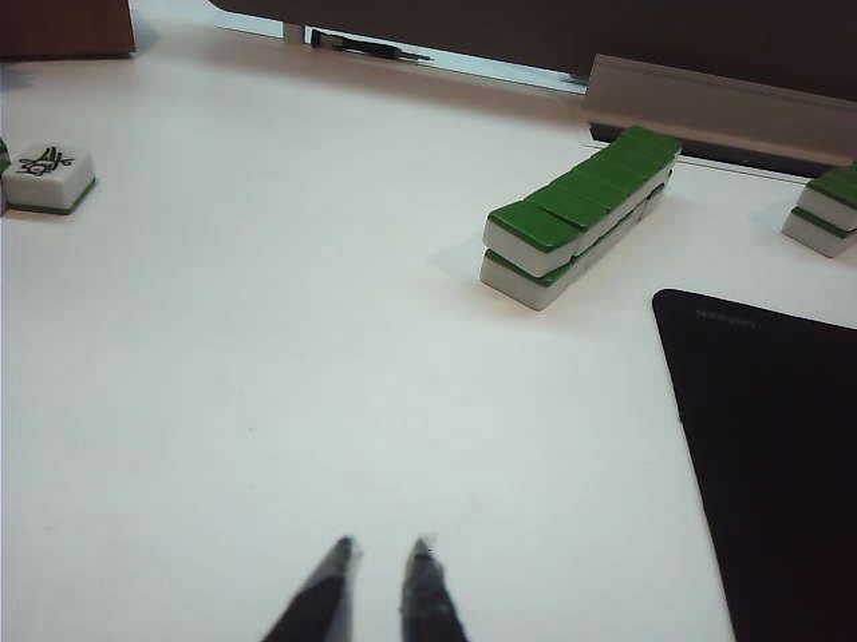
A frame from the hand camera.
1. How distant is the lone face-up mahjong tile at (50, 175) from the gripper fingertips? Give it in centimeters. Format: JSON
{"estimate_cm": 34.5}
